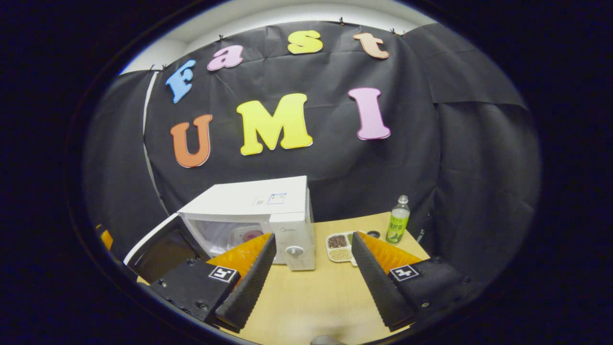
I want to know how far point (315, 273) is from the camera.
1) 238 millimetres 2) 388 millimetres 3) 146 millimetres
2
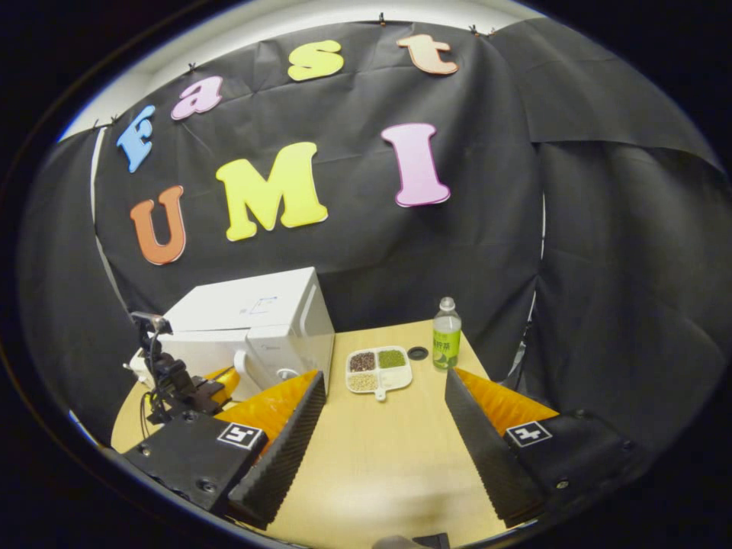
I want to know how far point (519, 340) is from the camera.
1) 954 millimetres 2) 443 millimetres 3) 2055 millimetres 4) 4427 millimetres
1
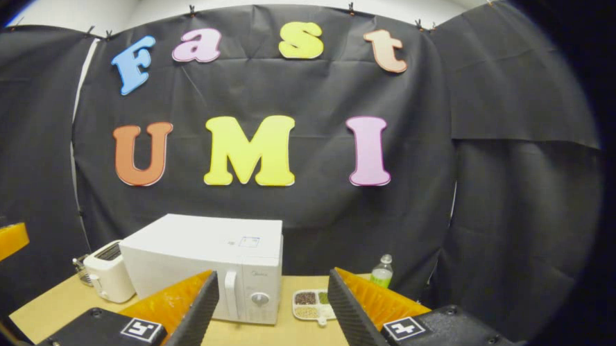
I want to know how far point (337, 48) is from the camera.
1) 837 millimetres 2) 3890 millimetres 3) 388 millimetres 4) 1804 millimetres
1
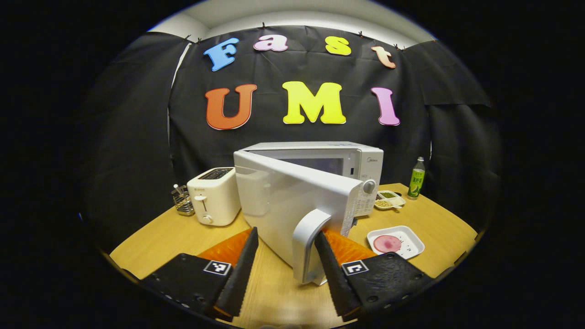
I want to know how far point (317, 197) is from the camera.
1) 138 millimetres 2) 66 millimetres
1
